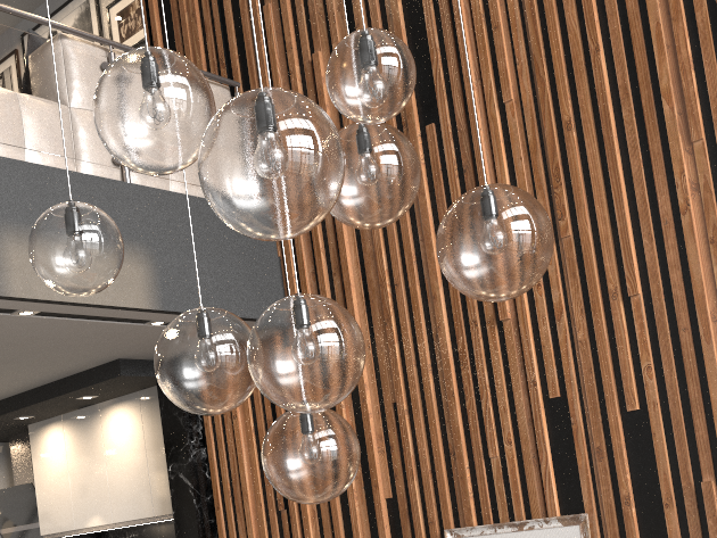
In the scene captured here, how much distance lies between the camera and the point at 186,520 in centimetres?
552

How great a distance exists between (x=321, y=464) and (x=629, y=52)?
2690mm

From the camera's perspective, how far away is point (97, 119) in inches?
71.6

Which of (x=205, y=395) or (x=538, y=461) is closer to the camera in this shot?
(x=205, y=395)

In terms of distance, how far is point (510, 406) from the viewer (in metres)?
4.44

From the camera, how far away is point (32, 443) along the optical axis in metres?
6.92

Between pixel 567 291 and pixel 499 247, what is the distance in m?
2.41

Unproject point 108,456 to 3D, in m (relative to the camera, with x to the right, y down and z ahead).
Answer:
(-1.63, 1.21, 6.35)

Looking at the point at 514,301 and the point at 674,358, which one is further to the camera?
the point at 514,301

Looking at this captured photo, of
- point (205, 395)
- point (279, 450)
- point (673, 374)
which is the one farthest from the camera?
point (673, 374)

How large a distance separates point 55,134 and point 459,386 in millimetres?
2149

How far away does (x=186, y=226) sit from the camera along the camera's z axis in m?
4.94

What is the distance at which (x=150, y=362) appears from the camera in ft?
19.0

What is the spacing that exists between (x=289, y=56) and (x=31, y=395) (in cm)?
262

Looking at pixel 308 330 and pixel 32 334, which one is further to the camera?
pixel 32 334

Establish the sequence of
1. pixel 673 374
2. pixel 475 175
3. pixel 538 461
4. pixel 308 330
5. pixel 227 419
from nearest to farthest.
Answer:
pixel 308 330, pixel 673 374, pixel 538 461, pixel 475 175, pixel 227 419

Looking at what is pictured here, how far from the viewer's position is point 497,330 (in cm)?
453

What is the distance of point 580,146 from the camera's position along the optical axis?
14.4ft

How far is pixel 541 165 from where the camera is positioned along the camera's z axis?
447 cm

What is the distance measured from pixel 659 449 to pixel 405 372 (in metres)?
1.31

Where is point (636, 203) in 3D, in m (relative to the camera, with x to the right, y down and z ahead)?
(1.12, -0.25, 4.19)

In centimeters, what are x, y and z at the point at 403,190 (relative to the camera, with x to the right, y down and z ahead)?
(10, -17, 227)

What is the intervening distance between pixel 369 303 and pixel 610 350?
4.28ft
